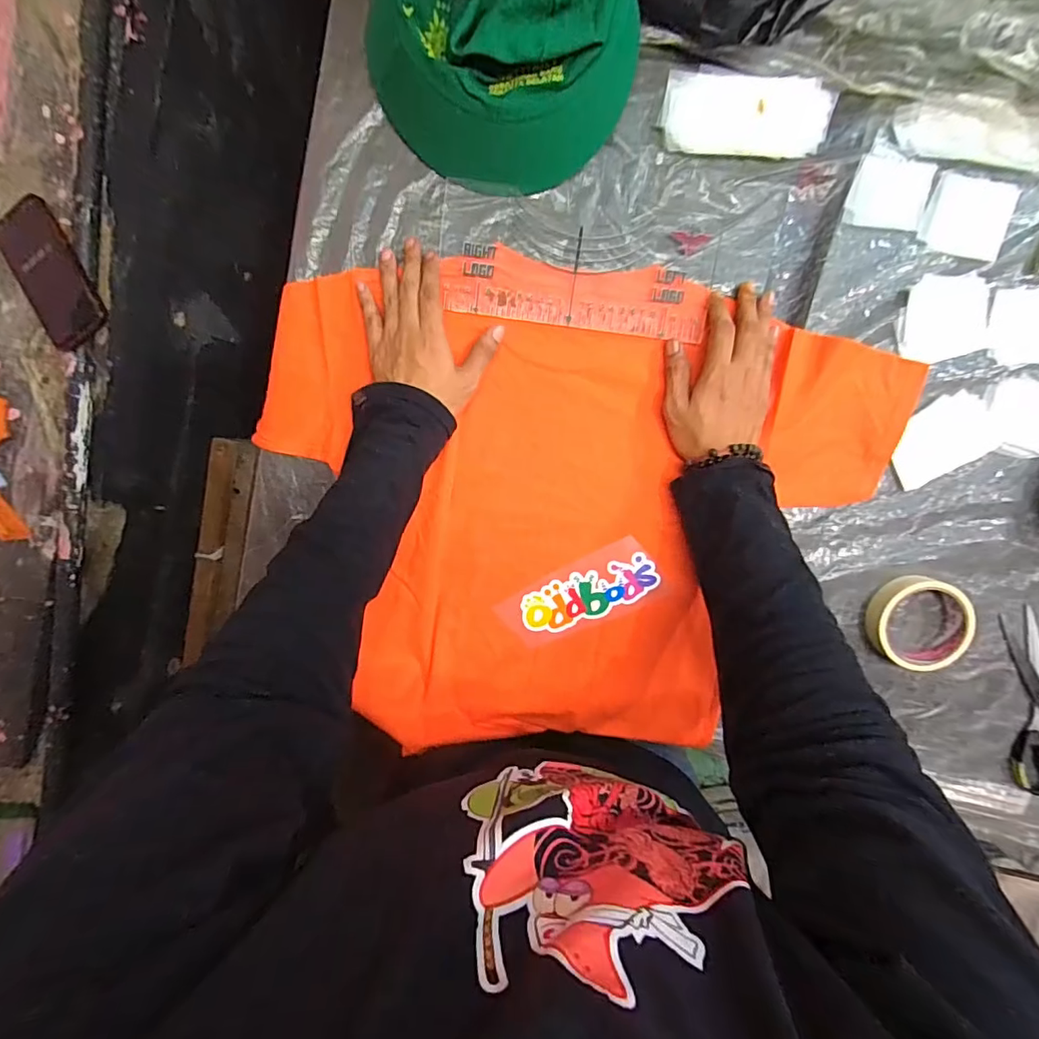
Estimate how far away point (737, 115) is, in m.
0.449
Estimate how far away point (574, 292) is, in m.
0.478
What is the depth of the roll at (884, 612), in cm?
50.9
